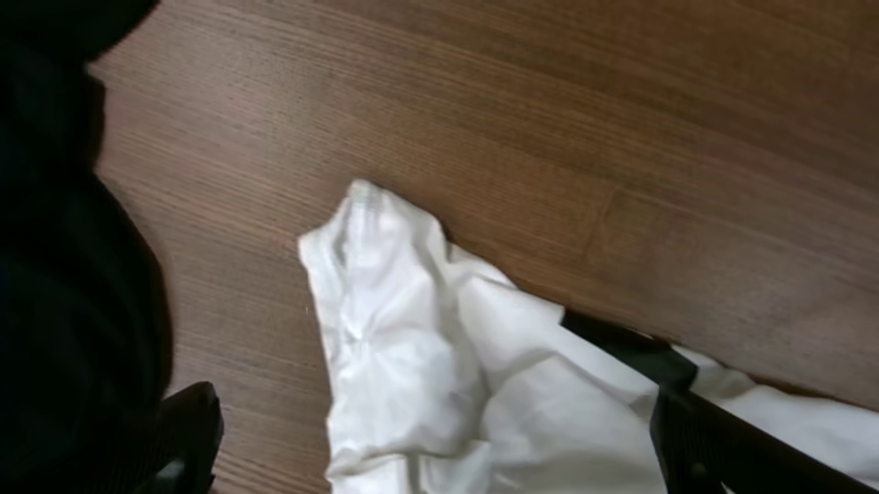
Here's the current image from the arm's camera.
Input: For the next grasp on the dark cloth at [84, 306], shift left or shift right?
Output: Left.
Input: Lateral offset direction of the white garment at [486, 405] relative to the TCP: left or right?
Output: Right.
Input: How far should the end effector advance along its axis to be level with the dark cloth at [84, 306]?
Output: 0.122m.
